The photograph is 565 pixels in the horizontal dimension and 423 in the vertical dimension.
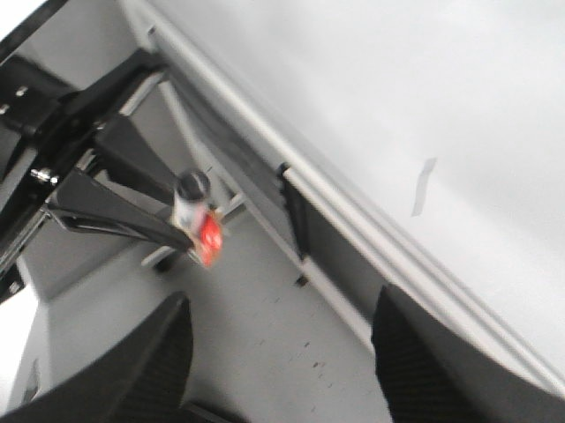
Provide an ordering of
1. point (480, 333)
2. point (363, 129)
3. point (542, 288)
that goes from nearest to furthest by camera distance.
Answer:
point (542, 288) < point (363, 129) < point (480, 333)

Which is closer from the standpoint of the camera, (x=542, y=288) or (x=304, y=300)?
(x=542, y=288)

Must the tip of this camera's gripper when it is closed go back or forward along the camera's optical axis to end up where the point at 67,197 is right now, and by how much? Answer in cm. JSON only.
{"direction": "forward", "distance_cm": 9.0}

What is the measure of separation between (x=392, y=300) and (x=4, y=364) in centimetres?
53.3

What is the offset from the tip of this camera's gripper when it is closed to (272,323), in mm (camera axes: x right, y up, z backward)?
(-40, -315, -1114)

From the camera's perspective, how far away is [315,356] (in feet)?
3.829

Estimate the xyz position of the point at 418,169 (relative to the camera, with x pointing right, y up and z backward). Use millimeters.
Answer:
(88, 22, -291)

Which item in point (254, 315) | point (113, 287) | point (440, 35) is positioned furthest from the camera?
point (113, 287)

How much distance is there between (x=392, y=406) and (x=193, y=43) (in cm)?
52.3

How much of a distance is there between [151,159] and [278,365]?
3.435ft

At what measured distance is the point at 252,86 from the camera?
461 millimetres

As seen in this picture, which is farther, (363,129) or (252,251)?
(252,251)

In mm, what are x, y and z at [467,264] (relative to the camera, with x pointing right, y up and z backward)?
(130, -45, -312)

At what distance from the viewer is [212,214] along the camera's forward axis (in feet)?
0.734

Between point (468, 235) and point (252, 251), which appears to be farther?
point (252, 251)

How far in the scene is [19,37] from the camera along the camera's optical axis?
0.190 m

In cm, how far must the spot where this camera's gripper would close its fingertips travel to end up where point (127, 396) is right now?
5.5

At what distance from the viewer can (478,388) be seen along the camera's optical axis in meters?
0.068

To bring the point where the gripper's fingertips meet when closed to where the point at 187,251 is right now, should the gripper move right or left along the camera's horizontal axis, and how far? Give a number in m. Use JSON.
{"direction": "left", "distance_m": 0.053}

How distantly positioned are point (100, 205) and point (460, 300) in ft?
1.000

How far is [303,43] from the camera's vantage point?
0.319 meters

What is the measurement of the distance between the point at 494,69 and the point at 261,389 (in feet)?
3.616

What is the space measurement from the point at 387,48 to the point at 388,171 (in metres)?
0.104

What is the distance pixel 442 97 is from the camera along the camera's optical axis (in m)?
0.232

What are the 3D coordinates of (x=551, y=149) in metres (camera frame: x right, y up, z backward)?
(0.119, 0.024, -0.195)

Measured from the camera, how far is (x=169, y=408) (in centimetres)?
9.2

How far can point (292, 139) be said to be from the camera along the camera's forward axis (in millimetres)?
447
